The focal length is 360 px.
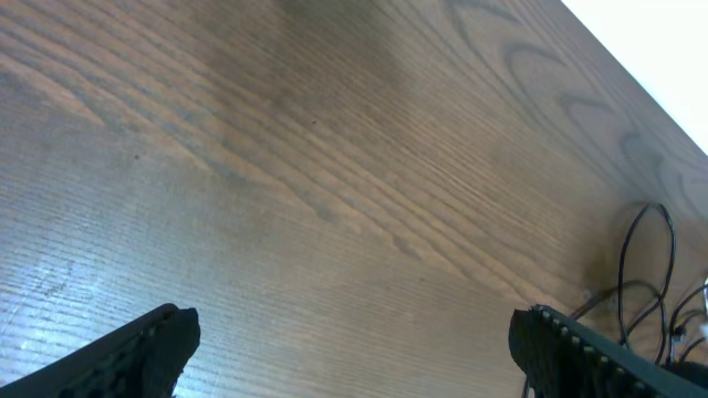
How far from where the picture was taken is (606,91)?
47.0cm

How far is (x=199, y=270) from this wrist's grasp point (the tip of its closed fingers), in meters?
0.205

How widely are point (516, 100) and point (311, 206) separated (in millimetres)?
263

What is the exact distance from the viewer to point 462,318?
37.9 centimetres

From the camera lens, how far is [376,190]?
1.068 feet

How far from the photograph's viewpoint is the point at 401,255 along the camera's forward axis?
0.340m

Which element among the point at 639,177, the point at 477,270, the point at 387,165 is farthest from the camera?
the point at 639,177

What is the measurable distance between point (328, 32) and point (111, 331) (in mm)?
275

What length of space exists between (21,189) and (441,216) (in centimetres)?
32.4

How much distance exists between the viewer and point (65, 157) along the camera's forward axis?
0.742 ft

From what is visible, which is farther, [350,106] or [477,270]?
[477,270]

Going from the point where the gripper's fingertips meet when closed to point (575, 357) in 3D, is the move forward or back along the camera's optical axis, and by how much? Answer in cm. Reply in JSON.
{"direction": "back", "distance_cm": 1.8}

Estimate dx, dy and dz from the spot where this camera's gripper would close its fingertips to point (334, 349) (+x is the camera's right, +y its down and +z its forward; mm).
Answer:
(-18, 99, 220)

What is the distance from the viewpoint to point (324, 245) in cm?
30.6

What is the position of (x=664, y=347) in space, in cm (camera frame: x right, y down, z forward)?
(49.1, 23.7, 56.8)

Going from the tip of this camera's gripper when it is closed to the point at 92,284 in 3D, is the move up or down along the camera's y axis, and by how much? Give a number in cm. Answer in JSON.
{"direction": "down", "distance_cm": 2.3}

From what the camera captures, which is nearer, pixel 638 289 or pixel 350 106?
pixel 350 106

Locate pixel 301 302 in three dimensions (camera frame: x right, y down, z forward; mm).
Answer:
(-46, 86, 299)

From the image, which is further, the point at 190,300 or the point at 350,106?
the point at 350,106

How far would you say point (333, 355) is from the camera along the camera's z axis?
315mm

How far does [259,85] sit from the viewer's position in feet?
0.906

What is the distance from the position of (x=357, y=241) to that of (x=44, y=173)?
8.87 inches

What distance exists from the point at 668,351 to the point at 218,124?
0.742 m

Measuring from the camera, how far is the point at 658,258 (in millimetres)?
548

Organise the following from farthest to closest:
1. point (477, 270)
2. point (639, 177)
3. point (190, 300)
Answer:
point (639, 177)
point (477, 270)
point (190, 300)

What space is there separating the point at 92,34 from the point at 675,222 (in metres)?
0.769

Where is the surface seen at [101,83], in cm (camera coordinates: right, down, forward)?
(-16.7, -7.6, 23.2)
